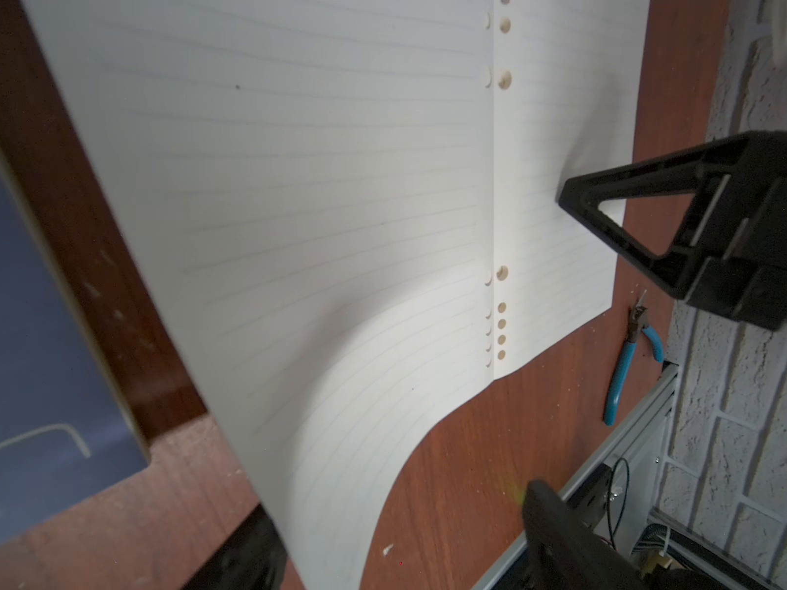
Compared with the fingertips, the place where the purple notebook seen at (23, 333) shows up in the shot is higher.
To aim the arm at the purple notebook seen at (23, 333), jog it 0.094 m to the left and 0.046 m up.
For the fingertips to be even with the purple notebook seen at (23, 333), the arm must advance 0.006 m.
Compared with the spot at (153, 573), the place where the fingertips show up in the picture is higher.
